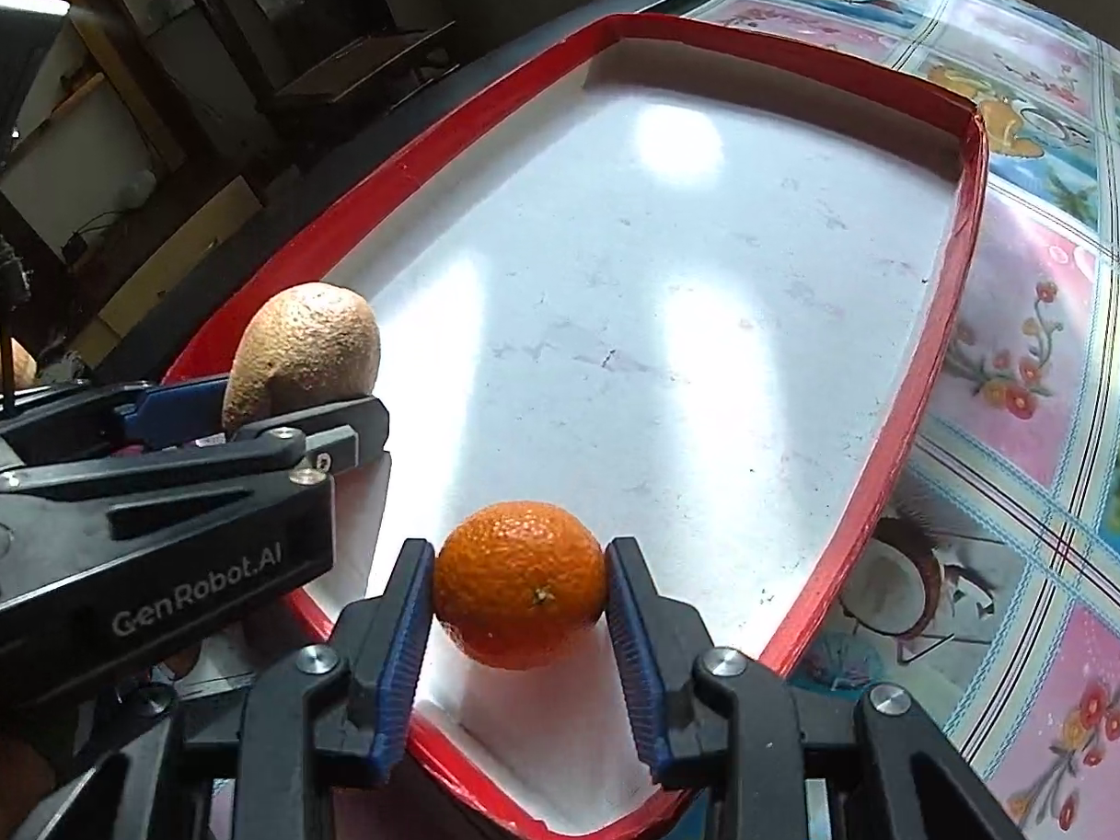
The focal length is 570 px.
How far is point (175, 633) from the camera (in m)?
0.068
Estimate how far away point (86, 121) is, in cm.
123.3
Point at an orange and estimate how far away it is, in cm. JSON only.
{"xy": [521, 586], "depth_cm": 10.3}
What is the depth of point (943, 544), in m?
0.113
